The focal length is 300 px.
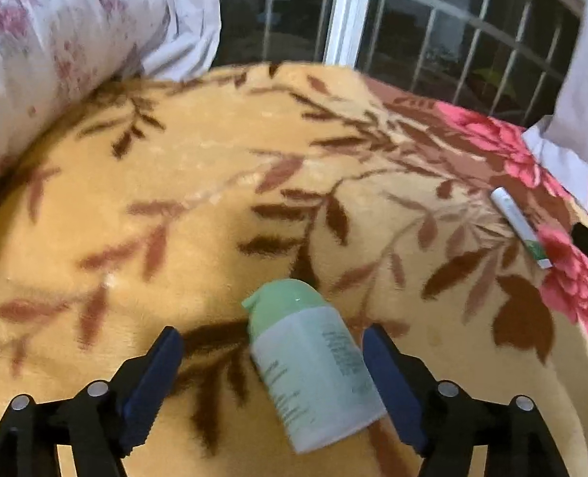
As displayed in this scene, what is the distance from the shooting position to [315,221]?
8.63 inches

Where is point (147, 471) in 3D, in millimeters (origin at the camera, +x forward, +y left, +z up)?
(87, 62, -102)

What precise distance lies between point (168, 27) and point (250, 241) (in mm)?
459

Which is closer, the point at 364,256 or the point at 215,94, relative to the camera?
the point at 364,256

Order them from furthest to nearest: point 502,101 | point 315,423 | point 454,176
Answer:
point 502,101 → point 454,176 → point 315,423

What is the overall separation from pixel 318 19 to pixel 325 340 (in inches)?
23.84

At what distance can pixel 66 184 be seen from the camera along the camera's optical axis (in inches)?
7.76

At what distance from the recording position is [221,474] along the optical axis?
0.10 meters

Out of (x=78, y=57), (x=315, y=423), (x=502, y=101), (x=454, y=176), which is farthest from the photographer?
(x=502, y=101)

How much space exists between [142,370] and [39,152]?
298 mm

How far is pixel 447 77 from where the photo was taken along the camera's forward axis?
0.53 metres

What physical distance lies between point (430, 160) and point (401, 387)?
0.33 meters

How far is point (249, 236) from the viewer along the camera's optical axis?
0.652 feet

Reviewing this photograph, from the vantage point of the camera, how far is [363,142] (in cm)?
32.7

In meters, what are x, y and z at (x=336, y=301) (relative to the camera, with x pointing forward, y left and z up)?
(0.182, -0.027, -0.039)

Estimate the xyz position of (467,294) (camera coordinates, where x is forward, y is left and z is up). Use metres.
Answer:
(0.205, -0.140, -0.043)

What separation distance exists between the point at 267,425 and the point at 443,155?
0.38 meters

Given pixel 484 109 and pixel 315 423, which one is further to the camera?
pixel 484 109

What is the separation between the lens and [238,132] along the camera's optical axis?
29.9cm

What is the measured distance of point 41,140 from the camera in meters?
0.23

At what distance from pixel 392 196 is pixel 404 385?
21.1 cm

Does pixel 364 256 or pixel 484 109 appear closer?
pixel 364 256

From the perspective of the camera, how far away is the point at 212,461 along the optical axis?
3.94 inches
